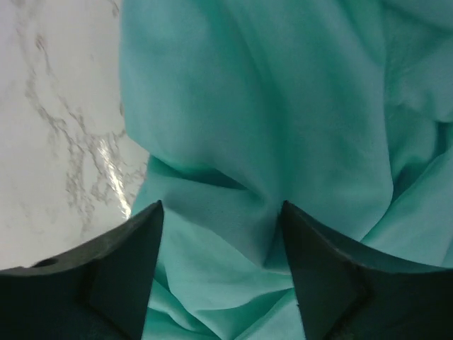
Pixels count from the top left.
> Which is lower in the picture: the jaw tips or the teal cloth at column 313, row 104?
the jaw tips
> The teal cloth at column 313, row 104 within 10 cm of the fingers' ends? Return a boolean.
true
